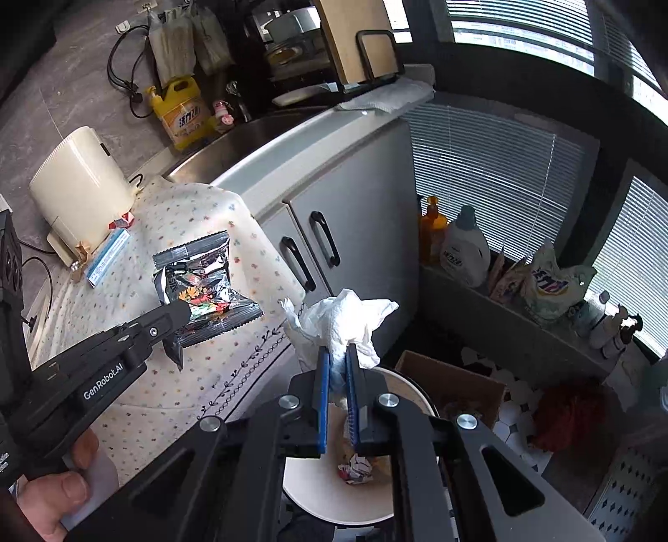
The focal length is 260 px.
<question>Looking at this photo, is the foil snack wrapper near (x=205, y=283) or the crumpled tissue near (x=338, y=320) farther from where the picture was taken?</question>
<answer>foil snack wrapper</answer>
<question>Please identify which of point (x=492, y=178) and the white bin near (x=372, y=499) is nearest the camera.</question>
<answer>white bin near (x=372, y=499)</answer>
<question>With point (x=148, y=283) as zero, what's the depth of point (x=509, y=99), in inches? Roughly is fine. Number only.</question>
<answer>4</answer>
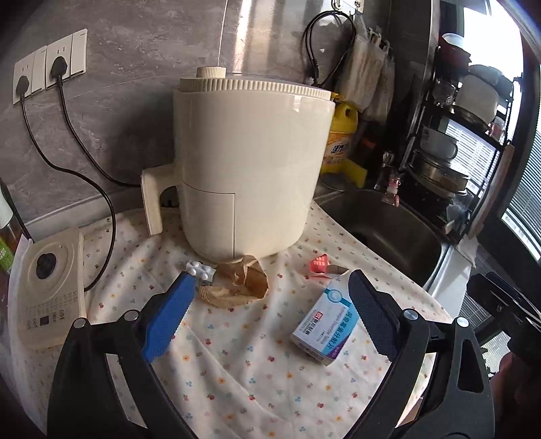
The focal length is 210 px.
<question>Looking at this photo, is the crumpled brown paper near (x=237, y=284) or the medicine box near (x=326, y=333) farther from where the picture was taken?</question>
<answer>crumpled brown paper</answer>
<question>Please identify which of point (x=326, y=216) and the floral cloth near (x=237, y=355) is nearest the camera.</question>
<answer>floral cloth near (x=237, y=355)</answer>
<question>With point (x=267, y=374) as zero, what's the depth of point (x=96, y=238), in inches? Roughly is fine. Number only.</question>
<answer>4</answer>
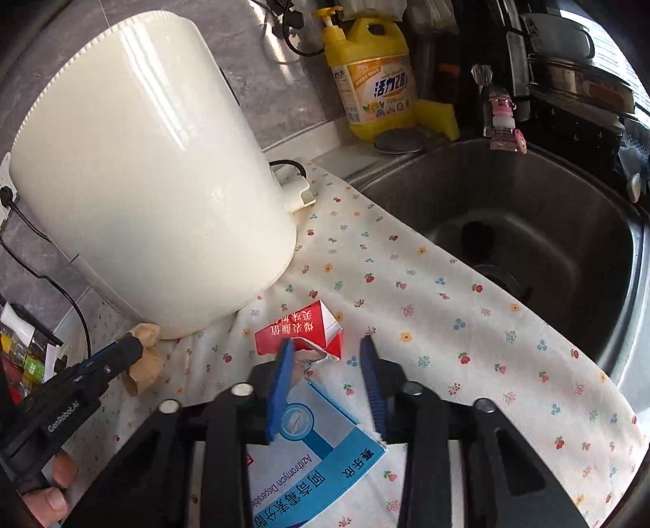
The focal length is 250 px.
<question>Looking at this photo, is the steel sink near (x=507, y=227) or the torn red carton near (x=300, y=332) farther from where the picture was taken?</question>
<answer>steel sink</answer>
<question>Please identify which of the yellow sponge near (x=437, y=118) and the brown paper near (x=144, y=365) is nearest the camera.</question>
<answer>brown paper</answer>
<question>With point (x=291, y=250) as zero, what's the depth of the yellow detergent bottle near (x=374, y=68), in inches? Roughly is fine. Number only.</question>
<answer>2</answer>
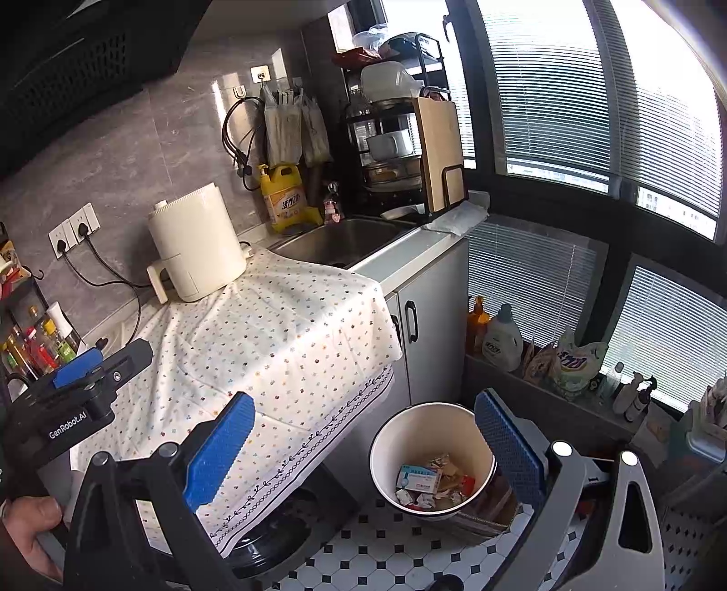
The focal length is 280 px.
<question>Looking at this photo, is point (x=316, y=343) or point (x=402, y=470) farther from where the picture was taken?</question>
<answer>point (x=402, y=470)</answer>
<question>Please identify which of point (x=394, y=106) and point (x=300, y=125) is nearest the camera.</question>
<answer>point (x=394, y=106)</answer>
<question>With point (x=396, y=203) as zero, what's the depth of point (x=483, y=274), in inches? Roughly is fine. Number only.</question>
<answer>6</answer>
